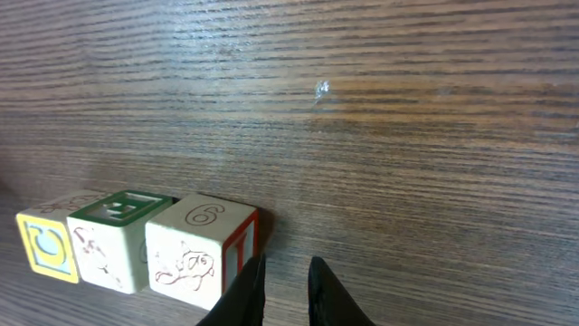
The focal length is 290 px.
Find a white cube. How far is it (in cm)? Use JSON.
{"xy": [202, 234], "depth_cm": 9.8}
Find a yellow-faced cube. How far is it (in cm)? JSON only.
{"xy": [41, 221], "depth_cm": 12.1}
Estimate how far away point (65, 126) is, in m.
0.142
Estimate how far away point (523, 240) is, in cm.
9.2
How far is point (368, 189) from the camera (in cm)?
10.3
